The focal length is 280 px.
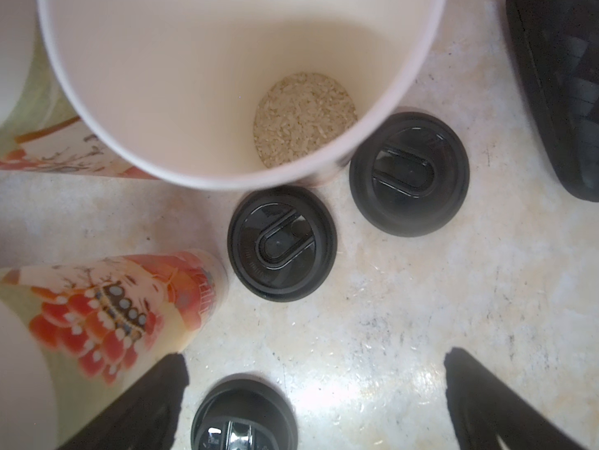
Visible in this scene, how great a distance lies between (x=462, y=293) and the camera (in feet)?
0.698

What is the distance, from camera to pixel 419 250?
8.52 inches

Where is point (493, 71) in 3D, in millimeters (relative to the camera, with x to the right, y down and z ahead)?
(151, -111, 204)

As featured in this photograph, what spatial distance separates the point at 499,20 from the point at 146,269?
0.296 metres

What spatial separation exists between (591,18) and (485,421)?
0.771 ft

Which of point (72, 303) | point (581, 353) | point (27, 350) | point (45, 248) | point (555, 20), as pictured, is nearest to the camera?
point (27, 350)

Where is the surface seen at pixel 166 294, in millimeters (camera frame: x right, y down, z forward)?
(-71, 35, 153)

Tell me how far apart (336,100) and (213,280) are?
0.148 meters

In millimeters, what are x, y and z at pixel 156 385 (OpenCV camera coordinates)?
(-41, 42, 82)

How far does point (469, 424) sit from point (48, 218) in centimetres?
33.9

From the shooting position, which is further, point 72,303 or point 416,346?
point 416,346

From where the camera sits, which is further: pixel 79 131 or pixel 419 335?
pixel 419 335

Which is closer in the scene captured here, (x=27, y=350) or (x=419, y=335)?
(x=27, y=350)

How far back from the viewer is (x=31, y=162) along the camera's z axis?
111 mm

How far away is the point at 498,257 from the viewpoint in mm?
208

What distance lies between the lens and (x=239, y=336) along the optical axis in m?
0.240

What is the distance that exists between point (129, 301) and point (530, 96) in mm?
281

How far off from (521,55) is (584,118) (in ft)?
0.200

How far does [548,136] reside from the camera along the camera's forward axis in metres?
0.187

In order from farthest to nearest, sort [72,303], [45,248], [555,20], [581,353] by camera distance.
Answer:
1. [45,248]
2. [581,353]
3. [555,20]
4. [72,303]

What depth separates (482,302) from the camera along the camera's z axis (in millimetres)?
211

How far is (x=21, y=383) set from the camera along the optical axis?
78 millimetres

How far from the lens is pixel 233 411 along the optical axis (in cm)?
22.4
